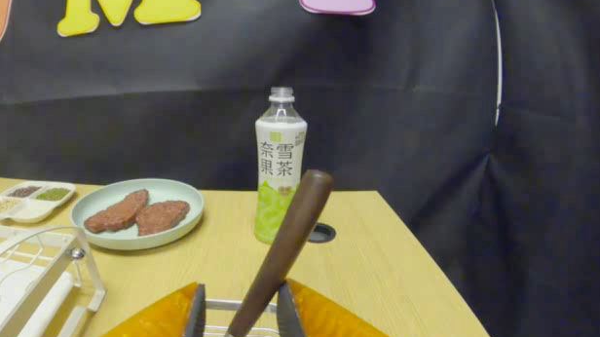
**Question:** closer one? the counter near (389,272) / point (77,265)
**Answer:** point (77,265)

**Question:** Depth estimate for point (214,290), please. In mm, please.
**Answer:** 287

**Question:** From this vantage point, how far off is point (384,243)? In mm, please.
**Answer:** 417

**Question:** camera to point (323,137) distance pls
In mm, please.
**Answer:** 622

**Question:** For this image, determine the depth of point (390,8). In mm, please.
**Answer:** 561

